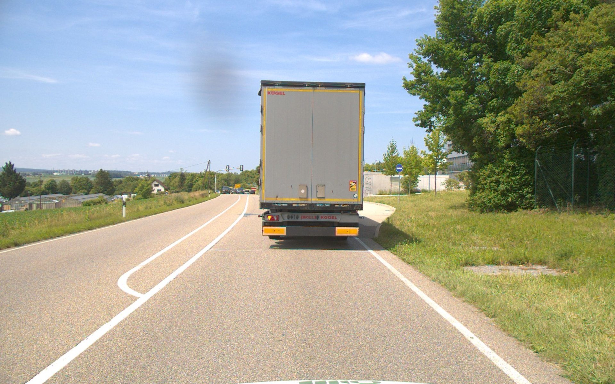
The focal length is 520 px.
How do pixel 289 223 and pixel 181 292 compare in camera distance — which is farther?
pixel 289 223

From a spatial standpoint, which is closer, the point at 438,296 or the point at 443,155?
the point at 438,296

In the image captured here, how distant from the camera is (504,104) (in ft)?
72.3

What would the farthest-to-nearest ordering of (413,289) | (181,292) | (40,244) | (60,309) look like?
(40,244) → (413,289) → (181,292) → (60,309)

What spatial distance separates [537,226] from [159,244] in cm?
1118

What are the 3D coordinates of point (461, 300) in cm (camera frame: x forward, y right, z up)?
(711, 205, -147)

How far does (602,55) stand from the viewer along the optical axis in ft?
48.1

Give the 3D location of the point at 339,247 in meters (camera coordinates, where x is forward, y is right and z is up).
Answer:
(13.06, 0.68, -1.41)

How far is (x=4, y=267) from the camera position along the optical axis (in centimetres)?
1000

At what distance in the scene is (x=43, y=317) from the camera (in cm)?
602

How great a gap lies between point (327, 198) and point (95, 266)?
5201mm

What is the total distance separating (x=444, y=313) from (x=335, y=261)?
4455 millimetres

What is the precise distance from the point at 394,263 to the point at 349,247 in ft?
8.29

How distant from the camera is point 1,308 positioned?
6568 mm

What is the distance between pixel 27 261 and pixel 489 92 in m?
18.6

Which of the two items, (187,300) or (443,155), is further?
(443,155)

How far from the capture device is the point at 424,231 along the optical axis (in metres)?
16.6

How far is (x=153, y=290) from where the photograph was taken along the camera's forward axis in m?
7.45

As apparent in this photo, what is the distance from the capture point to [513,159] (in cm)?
2137

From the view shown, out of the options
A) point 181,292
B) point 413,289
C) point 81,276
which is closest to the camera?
point 181,292

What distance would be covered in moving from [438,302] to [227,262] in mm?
4751

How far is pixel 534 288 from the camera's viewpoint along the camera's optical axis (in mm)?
7399

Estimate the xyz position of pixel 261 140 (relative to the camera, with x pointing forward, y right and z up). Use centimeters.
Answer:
(1188, -116, 105)
